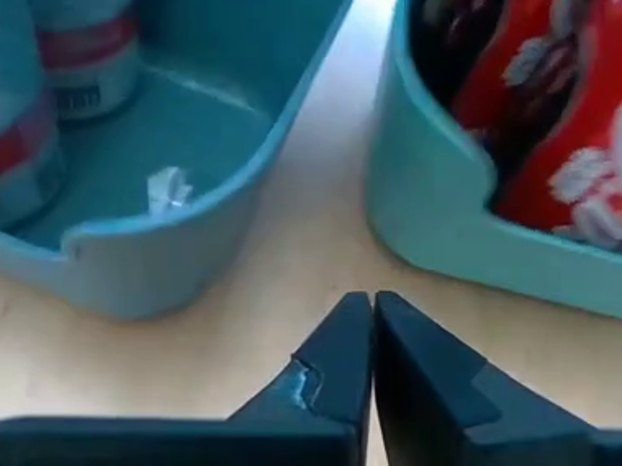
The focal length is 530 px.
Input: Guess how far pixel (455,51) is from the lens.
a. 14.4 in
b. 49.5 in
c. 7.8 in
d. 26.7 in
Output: c.
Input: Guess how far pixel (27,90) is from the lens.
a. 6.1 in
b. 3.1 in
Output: a.
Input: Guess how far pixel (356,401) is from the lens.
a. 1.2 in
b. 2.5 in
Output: b.
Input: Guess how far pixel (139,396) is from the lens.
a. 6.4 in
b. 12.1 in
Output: a.
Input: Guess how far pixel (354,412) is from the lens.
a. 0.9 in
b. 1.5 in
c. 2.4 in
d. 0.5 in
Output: c.
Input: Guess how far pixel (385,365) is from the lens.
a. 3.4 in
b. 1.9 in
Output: a.
